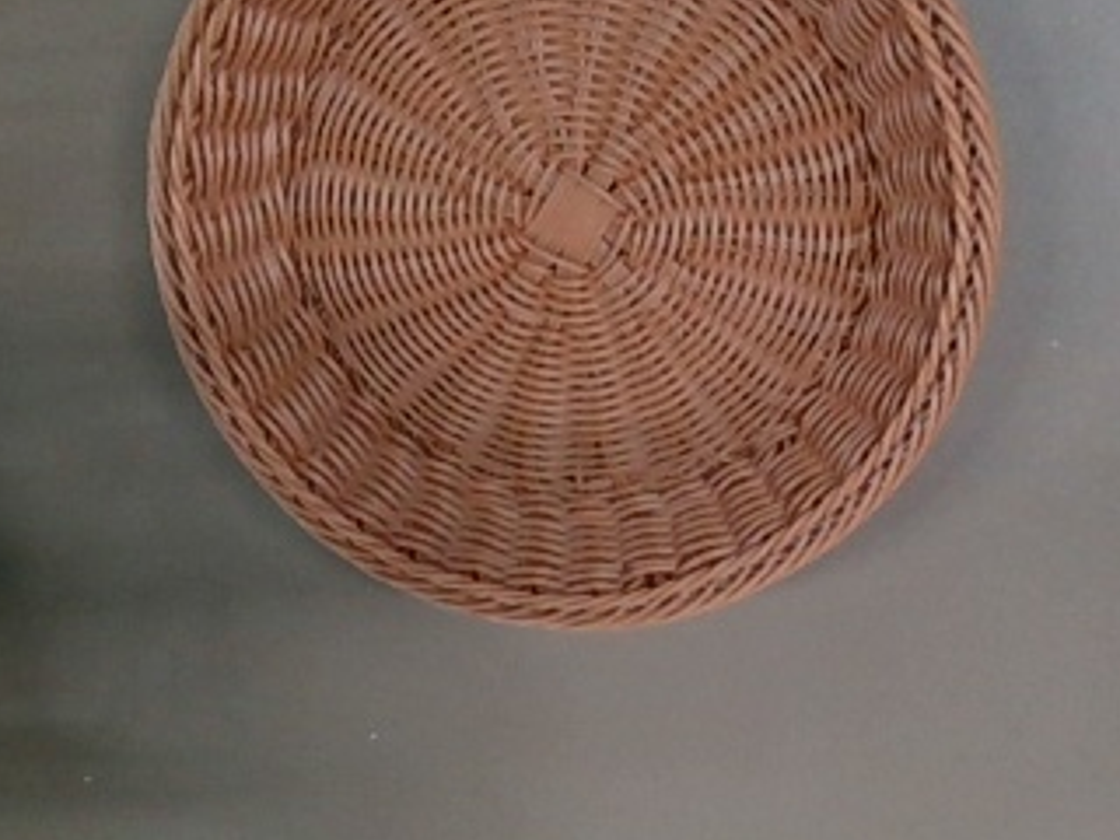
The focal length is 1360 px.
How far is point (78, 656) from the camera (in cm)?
58.9
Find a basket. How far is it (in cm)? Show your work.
Pixel: (572, 145)
Edges: (152, 196), (999, 196)
Size in pixels = 999 − 152 = 847 px
True size ≈ 28.8 cm
Distance = focal length × true size ÷ size in pixels = 1360 × 28.8 ÷ 847 = 46.2 cm
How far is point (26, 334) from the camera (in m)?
0.54
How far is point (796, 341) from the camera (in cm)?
51.1
